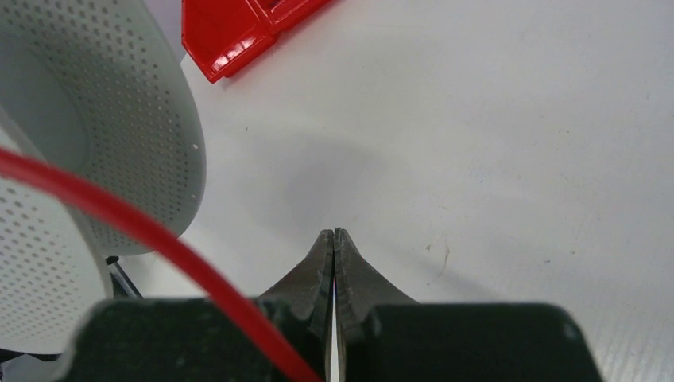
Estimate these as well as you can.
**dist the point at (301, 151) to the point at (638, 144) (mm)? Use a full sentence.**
From the point at (301, 151) to the point at (638, 144) it is 303 mm.

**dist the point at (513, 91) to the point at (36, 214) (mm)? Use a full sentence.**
From the point at (513, 91) to the point at (36, 214) it is 324 mm.

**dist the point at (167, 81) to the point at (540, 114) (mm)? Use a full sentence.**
From the point at (167, 81) to the point at (540, 114) it is 274 mm.

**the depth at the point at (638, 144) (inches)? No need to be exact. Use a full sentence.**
The estimated depth of the point at (638, 144) from the camera is 9 in.

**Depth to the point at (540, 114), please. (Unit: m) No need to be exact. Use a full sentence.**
From the lens, the point at (540, 114) is about 0.27 m away.

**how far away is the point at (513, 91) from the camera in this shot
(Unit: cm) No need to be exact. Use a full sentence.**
The z-distance from the camera to the point at (513, 91) is 29 cm.

